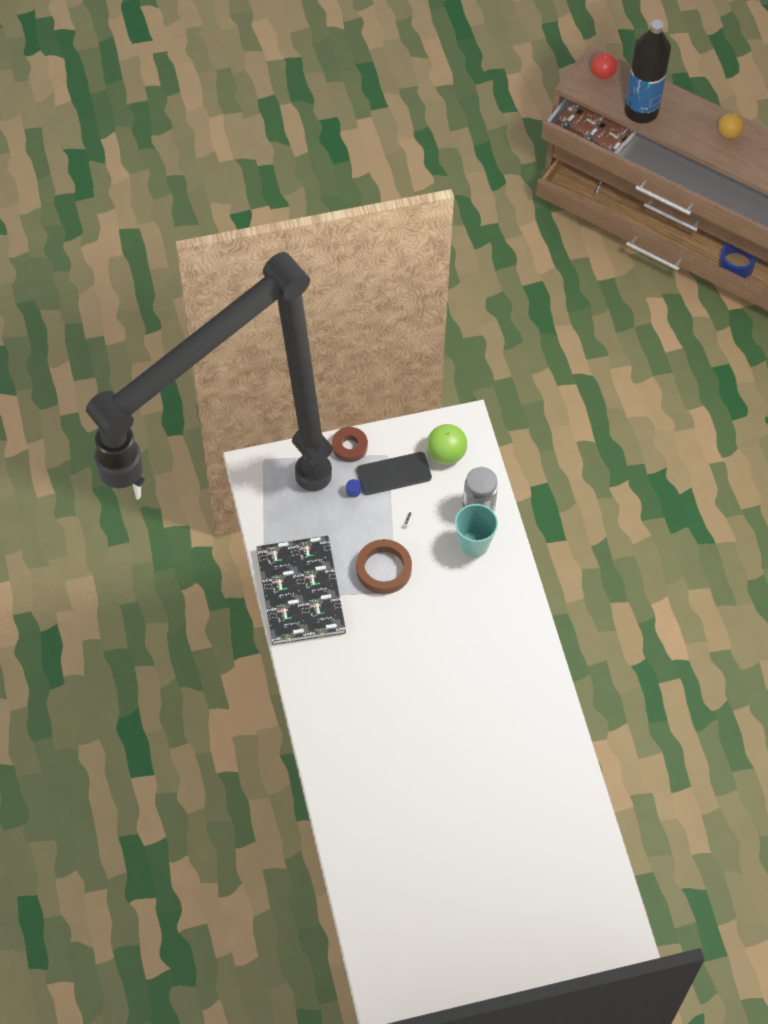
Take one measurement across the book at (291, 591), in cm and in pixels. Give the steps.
Actual span ~ 14.0 cm
Edge pixels: (264, 596), (336, 584)
Span in pixels = sqrt((336 - 264)**2 + (596 - 584)**2) = 73 px
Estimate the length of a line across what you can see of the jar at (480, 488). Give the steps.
Actual span ~ 7.2 cm
Edge pixels: (479, 503), (483, 467)
Span in pixels = sqrt((483 - 479)**2 + (503 - 467)**2) = 36 px
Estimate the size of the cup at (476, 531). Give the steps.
Actual span ~ 10.0 cm
Edge pixels: (476, 504), (476, 556)
Span in pixels = 556 - 504 = 52 px
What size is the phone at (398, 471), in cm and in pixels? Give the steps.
Actual span ~ 13.8 cm
Edge pixels: (360, 480), (428, 465)
Span in pixels = sqrt((428 - 360)**2 + (480 - 465)**2) = 70 px
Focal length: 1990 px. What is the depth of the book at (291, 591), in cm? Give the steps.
Distance from the camera = focal length * actual span / span in pixels = 1990 * 14.0 / 73 = 381.6 cm
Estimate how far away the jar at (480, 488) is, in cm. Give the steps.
Distance from the camera = focal length * actual span / span in pixels = 1990 * 7.2 / 36 = 398.0 cm
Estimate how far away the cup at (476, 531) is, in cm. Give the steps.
Distance from the camera = focal length * actual span / span in pixels = 1990 * 10.0 / 52 = 382.7 cm
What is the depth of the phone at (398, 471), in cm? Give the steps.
Distance from the camera = focal length * actual span / span in pixels = 1990 * 13.8 / 70 = 392.3 cm
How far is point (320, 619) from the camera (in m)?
3.79
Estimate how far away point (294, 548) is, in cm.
385.9
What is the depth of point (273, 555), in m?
3.85
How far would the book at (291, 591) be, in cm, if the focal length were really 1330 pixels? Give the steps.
Distance from the camera = focal length * actual span / span in pixels = 1330 * 14.0 / 73 = 255.1 cm
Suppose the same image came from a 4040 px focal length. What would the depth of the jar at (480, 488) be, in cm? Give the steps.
Distance from the camera = focal length * actual span / span in pixels = 4040 * 7.2 / 36 = 808.0 cm
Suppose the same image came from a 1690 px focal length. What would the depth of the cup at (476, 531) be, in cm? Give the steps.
Distance from the camera = focal length * actual span / span in pixels = 1690 * 10.0 / 52 = 325.0 cm
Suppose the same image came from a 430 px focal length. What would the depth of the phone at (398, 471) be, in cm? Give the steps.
Distance from the camera = focal length * actual span / span in pixels = 430 * 13.8 / 70 = 84.8 cm
